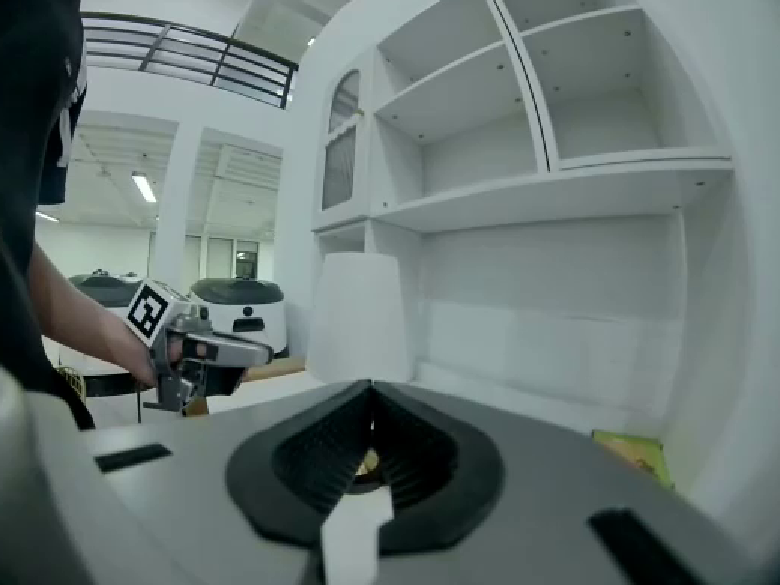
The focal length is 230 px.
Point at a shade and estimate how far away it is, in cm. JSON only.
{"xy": [359, 316], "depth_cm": 28.4}
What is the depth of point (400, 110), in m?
0.563
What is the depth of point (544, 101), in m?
0.278
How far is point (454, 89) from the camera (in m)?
0.465
